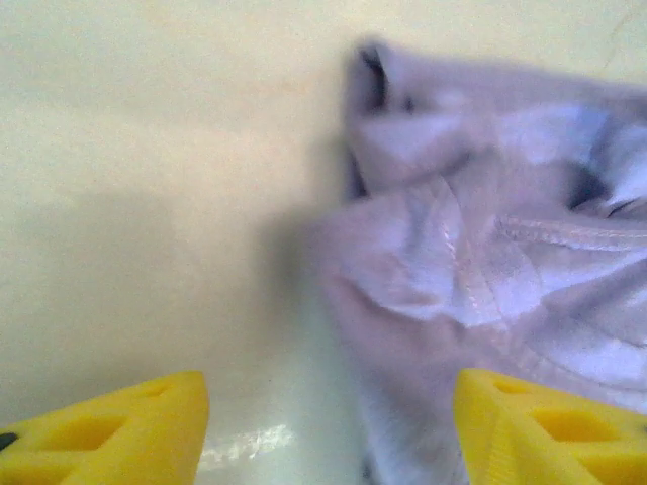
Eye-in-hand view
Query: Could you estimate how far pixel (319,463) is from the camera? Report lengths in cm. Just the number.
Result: 12.7
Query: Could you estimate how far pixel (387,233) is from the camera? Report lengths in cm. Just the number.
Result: 11.9
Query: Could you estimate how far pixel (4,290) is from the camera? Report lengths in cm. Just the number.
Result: 8.9
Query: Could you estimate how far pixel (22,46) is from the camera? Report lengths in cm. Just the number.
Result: 8.9
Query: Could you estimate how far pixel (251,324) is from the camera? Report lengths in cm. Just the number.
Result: 11.6
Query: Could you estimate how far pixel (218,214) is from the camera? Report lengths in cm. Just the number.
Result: 11.1
